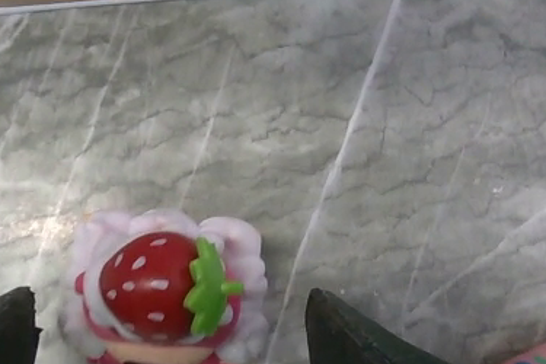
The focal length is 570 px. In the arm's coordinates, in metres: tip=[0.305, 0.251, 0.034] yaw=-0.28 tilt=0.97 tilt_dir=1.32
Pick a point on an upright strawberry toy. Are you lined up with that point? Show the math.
Upright strawberry toy: at (162, 293)
Where the gripper would land if lowered vertically: (169, 305)
Gap right in the image ≈ 0.003 m
Gap up in the image ≈ 0.004 m
Image right, in the arm's axes = (cos(yaw), sin(yaw)) = (cos(-0.28), sin(-0.28)) = (0.961, -0.276)
Image up, in the arm's axes = (-sin(yaw), cos(yaw)) = (0.276, 0.961)
Move = gap right × image right + gap up × image up = 0.003 × (0.961, -0.276) + 0.004 × (0.276, 0.961) = (0.004, 0.003) m
Goal = tip + move = (0.305, 0.251) + (0.004, 0.003) = (0.309, 0.254) m
Distance to move = √(0.004² + 0.003²) = 0.005 m
Lined up (within 0.02 m)? 0.005 < 0.02, so yes
